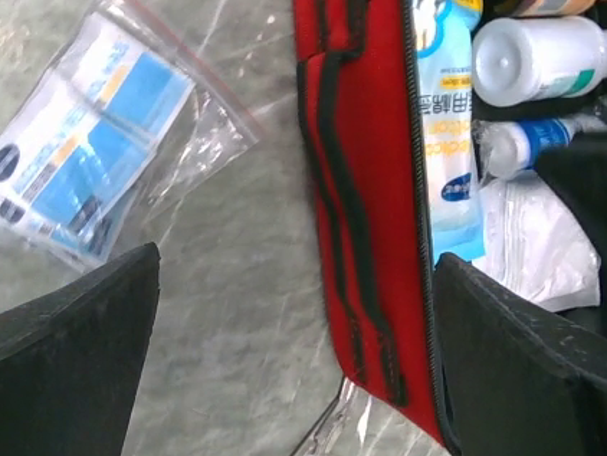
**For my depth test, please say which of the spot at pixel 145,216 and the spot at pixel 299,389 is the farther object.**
The spot at pixel 299,389.

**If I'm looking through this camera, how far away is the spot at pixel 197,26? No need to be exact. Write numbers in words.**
Twenty-five centimetres.

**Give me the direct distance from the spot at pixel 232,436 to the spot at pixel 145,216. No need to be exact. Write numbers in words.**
Twelve centimetres.

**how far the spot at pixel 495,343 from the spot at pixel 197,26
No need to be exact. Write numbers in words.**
Twenty centimetres.

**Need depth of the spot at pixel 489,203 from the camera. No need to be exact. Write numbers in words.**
Thirty-three centimetres.

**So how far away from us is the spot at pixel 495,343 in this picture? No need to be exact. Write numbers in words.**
Ten centimetres.

